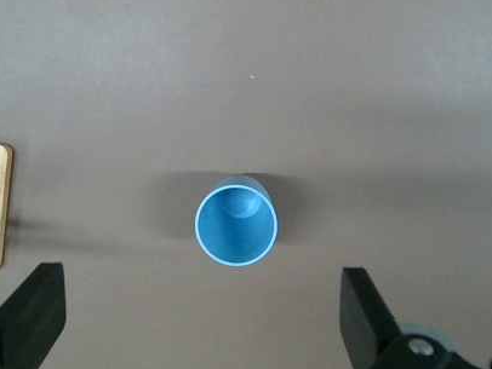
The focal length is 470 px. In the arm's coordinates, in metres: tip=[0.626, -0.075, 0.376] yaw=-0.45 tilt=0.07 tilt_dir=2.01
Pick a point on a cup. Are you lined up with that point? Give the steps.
Cup: pixel (236, 224)
Spot straight below the gripper: (242, 154)
Gap right in the picture: about -0.008 m
Gap up in the picture: about -0.080 m
Picture right, in the arm's axes = (cos(yaw), sin(yaw)) = (cos(-0.45), sin(-0.45)) = (0.900, -0.435)
Picture up, in the arm's axes = (-sin(yaw), cos(yaw)) = (0.435, 0.900)
Move = gap right * picture right + gap up * picture up = -0.008 * (0.900, -0.435) + (-0.080) * (0.435, 0.900) = (-0.042, -0.069) m
Target = tip + move = (0.626, -0.075) + (-0.042, -0.069) = (0.584, -0.144) m
Length of the move = sqrt((-0.042)^2 + (-0.069)^2) = 0.081 m
Lined up (within 0.02 m)? 0.081 >= 0.02, so no
